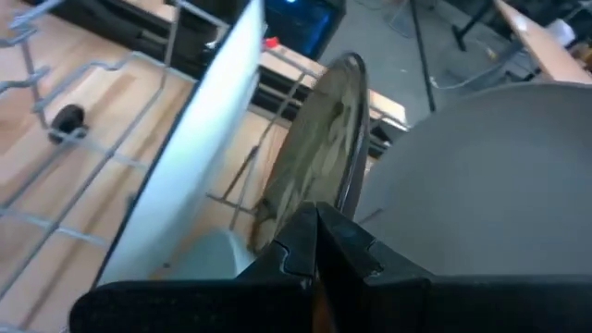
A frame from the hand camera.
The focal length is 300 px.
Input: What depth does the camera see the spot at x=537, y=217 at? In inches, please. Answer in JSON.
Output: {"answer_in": 7.0}
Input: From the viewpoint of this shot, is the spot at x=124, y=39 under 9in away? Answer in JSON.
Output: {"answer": false}
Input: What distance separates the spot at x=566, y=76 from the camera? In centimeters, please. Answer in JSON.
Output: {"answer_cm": 212.1}
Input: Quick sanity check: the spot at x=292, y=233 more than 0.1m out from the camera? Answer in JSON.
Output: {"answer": false}
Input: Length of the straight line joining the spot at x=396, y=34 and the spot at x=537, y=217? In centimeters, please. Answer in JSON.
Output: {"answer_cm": 341.8}
